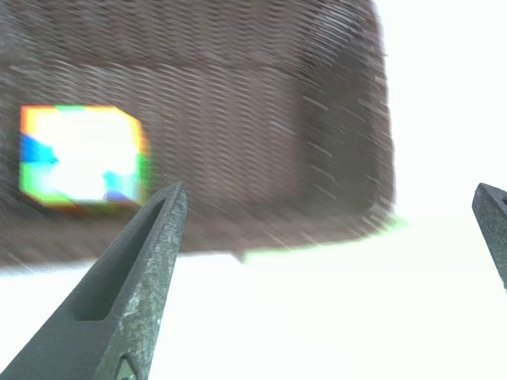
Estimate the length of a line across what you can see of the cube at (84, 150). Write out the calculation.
Actual size ≈ 7.1 cm
Edges: (83, 211), (85, 105)
Size in pixels = √((85 - 83)² + (211 - 105)²) = 106 px
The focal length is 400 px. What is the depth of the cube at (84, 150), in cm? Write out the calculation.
Distance from the camera = focal length × actual size / size in pixels = 400 × 7.1 / 106 = 26.8 cm
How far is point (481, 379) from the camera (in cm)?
34.9
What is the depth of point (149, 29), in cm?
30.5
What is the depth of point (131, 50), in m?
0.32
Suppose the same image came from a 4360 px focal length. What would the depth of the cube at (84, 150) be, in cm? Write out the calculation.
Distance from the camera = focal length × actual size / size in pixels = 4360 × 7.1 / 106 = 292.0 cm
